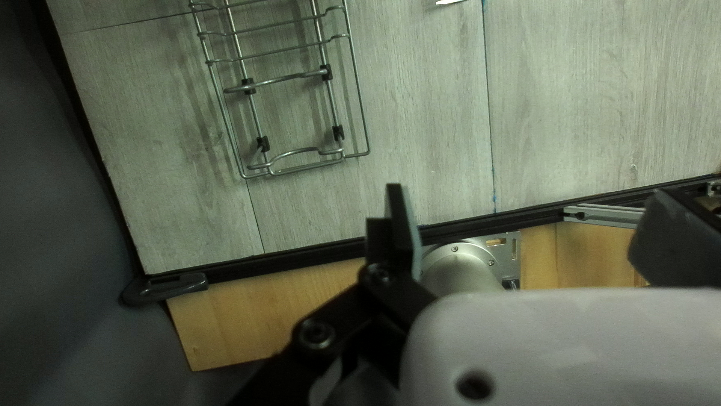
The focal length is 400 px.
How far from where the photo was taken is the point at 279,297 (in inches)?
21.70

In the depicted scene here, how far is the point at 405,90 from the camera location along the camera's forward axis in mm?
479

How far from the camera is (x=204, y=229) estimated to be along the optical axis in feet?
1.691

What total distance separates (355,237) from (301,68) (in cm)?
22.1

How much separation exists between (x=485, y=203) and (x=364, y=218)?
159 millimetres

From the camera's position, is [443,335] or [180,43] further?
[180,43]

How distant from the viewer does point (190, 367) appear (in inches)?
22.86

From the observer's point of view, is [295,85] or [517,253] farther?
[517,253]

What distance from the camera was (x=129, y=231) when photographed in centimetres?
51.2

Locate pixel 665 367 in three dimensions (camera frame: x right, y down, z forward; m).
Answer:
(0.051, 0.027, 0.066)

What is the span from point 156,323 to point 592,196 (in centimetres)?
60.1

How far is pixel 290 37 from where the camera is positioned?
45.3 cm

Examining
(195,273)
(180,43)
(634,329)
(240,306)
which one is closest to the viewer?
(634,329)

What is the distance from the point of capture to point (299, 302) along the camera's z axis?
0.556 metres

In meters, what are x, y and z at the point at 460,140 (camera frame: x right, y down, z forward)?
(0.127, -0.078, 0.502)

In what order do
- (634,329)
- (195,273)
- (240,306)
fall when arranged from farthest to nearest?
(240,306)
(195,273)
(634,329)

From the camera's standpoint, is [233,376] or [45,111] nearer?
[45,111]

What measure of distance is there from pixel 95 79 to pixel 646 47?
2.107 ft

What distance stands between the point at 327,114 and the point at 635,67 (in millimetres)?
376

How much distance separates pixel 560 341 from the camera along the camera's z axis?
0.232 feet

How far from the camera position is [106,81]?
0.457m

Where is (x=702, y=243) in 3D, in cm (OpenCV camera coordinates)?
(10.2, 1.2, 12.0)

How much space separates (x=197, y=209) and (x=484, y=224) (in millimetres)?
370
